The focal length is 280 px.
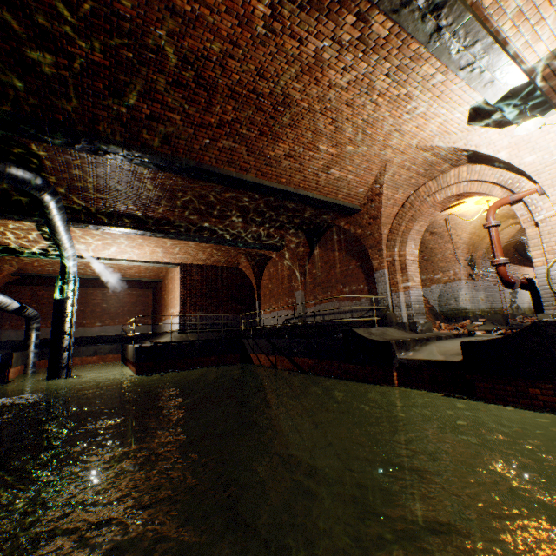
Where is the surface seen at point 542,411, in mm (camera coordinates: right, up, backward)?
(4353, -2194, -4574)

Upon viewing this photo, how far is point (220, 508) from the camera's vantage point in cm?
896

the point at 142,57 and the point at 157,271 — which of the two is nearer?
the point at 142,57

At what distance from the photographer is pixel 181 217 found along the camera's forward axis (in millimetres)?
10352

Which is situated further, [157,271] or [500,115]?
[157,271]

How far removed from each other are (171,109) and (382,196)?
6.50 meters

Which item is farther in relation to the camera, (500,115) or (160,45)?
(500,115)

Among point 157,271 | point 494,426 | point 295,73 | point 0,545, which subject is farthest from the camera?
point 157,271

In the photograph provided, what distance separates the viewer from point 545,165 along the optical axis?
612 centimetres

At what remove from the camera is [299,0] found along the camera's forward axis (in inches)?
144

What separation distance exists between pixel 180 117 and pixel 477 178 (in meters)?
7.68

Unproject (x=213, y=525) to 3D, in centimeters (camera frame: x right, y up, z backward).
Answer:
(-195, -743, -836)

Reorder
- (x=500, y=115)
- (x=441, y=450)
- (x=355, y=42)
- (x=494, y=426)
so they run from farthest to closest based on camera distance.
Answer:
(x=441, y=450)
(x=500, y=115)
(x=494, y=426)
(x=355, y=42)

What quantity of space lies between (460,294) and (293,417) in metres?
9.18

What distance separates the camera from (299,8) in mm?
3750

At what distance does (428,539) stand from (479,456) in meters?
2.25

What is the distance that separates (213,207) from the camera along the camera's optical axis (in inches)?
390

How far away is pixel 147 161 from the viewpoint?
6.34m

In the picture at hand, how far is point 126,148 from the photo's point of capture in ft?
19.4

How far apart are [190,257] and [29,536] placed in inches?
459

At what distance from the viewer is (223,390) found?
13625 millimetres

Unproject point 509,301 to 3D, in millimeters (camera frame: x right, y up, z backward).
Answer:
(12434, -1283, -14930)

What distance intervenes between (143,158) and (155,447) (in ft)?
37.5
